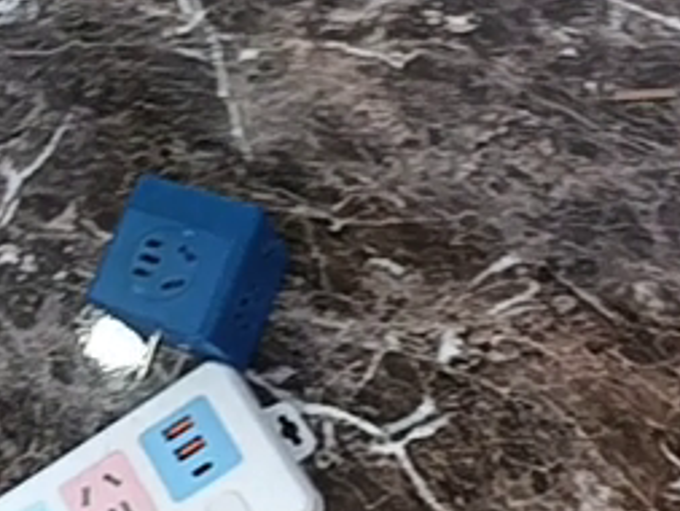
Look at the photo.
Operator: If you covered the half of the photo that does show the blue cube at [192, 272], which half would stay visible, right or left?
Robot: right
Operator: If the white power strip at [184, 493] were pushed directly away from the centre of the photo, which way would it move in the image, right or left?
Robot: left
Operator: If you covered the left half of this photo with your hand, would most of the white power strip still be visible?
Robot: no
